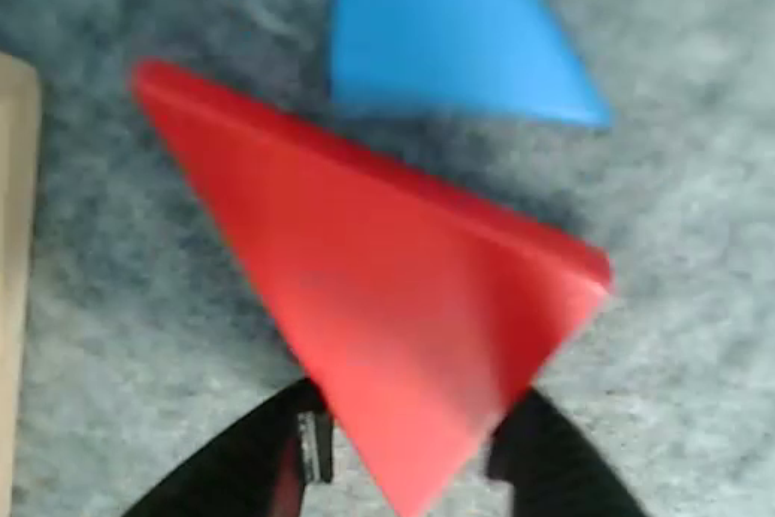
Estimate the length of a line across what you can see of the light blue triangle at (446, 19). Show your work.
Actual size ≈ 2.7 cm
Endpoints: (330, 19), (557, 19)
Size in the image = 557 - 330 = 227 px
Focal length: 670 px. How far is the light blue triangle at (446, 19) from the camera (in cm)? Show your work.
Distance = focal length · actual size / size in the image = 670 · 2.7 / 227 = 8.0 cm
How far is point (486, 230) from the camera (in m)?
0.091
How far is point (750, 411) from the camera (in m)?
0.114
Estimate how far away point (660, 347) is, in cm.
10.8
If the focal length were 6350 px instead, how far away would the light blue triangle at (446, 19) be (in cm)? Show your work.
Distance = focal length · actual size / size in the image = 6350 · 2.7 / 227 = 75.5 cm
